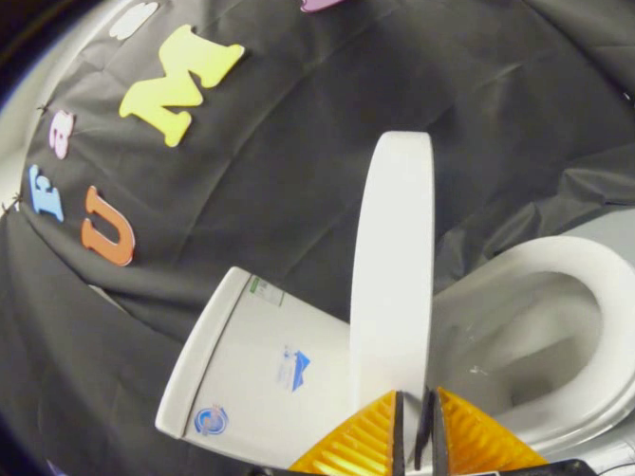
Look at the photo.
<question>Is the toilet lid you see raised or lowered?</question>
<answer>Raised</answer>
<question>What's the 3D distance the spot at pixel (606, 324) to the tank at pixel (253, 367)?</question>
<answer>roughly 48 cm</answer>
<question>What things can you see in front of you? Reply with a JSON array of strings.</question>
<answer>["white toilet", "toilet tank", "raised toilet lid", "black cloth", "colorful letters", "stickers", "orange gripper fingers"]</answer>
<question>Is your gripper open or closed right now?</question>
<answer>Closed, or nearly so</answer>
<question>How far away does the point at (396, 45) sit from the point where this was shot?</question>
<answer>roughly 70 cm</answer>
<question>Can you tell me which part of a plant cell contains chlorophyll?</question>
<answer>The chloroplast</answer>
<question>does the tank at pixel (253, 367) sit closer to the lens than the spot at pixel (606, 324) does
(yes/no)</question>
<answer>no</answer>
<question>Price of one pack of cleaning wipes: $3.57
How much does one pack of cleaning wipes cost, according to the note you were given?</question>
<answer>$3.57</answer>
